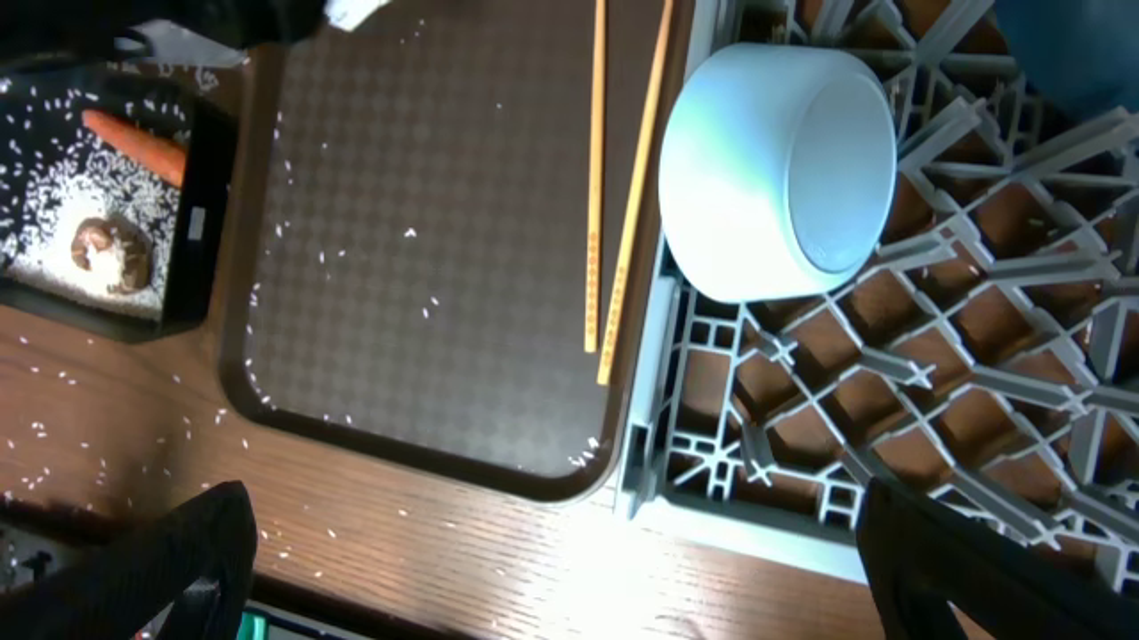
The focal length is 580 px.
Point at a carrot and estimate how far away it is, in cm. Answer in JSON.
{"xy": [134, 143], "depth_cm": 41.8}
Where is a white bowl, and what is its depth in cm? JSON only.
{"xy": [773, 169], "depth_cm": 21.3}
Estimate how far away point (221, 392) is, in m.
0.415
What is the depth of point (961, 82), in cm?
29.1
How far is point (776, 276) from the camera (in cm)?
23.7
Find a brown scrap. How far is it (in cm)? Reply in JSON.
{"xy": [105, 240], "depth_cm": 42.6}
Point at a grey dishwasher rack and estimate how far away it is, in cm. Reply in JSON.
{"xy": [926, 443], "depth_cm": 30.3}
